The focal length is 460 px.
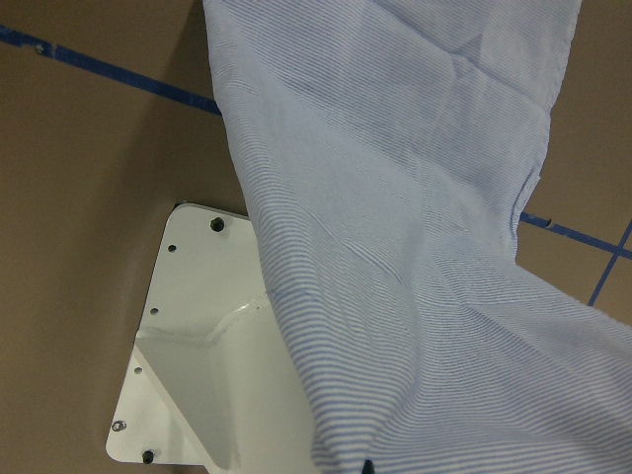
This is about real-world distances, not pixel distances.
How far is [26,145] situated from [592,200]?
56.5 cm

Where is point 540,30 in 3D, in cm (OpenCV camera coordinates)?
(20.8, -19.5, 42.5)

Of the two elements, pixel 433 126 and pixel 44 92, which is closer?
pixel 44 92

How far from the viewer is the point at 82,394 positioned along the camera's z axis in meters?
0.417

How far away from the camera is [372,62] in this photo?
0.381 m

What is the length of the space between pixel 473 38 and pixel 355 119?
0.135 m

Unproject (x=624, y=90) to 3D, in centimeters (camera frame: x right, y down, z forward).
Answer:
(32.8, -15.9, 48.6)

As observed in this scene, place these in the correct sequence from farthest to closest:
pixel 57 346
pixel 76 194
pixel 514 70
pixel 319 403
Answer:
pixel 514 70 > pixel 57 346 > pixel 76 194 > pixel 319 403

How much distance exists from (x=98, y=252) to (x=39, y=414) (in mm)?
165

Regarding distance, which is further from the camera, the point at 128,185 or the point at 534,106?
the point at 534,106

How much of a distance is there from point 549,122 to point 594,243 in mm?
178

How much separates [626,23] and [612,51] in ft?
0.097

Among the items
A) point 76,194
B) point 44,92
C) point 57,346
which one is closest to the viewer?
point 44,92

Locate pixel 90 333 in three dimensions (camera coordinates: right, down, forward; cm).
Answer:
(-19.7, 8.2, 40.1)

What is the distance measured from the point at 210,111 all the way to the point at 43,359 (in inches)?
10.18

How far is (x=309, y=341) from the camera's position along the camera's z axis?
0.538 feet

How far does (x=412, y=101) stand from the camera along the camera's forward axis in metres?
0.404

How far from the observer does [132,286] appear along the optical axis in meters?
0.397

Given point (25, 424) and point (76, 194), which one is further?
point (25, 424)

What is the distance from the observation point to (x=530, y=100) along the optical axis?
0.448m

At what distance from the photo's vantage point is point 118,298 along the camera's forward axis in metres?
0.398

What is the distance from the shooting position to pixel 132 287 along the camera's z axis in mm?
398

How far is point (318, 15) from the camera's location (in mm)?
354
